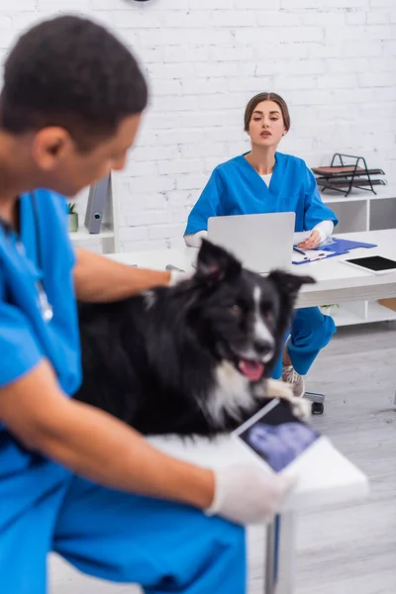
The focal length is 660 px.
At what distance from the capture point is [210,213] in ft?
8.13

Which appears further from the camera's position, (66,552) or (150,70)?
(150,70)

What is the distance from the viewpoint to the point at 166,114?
3.24 metres

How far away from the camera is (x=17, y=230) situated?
938mm

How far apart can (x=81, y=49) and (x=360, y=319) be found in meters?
2.96

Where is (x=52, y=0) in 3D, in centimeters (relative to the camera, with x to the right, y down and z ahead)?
(-66, -135, 299)

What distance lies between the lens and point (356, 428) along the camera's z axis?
96.8 inches

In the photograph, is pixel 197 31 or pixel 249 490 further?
pixel 197 31

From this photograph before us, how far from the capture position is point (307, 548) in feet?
5.91

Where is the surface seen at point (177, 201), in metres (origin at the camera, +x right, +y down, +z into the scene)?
(-0.10, -0.49, 3.37)

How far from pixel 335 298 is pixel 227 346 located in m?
1.01

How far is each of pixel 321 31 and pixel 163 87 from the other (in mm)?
886

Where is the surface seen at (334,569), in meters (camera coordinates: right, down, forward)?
(0.36, 0.71, 1.71)

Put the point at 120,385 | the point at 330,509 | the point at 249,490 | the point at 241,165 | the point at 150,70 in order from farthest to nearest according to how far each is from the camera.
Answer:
1. the point at 150,70
2. the point at 241,165
3. the point at 330,509
4. the point at 120,385
5. the point at 249,490

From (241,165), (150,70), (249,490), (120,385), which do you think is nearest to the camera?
(249,490)

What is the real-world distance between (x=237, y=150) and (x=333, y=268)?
1484 millimetres

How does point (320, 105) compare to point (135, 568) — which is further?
point (320, 105)

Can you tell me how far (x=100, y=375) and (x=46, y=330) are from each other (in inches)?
8.4

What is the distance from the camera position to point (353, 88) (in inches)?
138

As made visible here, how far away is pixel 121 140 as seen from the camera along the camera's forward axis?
2.59 ft

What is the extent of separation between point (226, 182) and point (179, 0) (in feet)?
3.91

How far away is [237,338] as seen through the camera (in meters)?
1.06

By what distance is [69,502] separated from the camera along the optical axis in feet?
3.25
